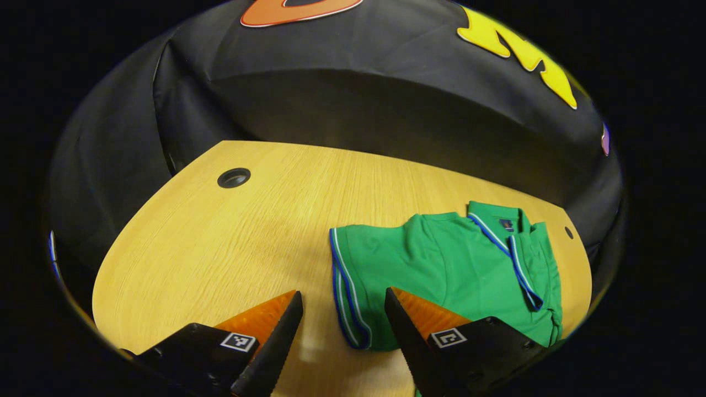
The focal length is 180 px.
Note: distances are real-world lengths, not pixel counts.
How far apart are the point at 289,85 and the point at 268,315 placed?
0.321 metres

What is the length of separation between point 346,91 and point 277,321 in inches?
11.92

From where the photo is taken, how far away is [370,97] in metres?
0.219

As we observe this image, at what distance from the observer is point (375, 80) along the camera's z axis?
192mm

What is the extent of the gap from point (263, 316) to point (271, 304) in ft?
0.052

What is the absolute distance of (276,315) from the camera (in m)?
0.083

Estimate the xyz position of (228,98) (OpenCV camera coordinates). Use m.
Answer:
(-0.239, -0.224, 0.220)

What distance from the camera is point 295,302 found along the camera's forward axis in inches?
4.22

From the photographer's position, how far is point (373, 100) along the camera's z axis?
0.733 ft

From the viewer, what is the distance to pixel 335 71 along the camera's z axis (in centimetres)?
18.6

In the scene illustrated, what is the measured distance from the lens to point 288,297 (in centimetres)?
11.1

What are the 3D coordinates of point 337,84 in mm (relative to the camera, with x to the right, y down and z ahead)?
(-21, -193, 205)

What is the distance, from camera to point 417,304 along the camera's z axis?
0.327ft

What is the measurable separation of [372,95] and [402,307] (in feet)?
0.937

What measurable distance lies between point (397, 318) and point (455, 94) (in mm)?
311

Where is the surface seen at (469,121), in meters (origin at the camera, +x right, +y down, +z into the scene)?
(0.193, -0.150, 0.215)

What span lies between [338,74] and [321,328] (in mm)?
342

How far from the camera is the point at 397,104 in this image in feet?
0.729
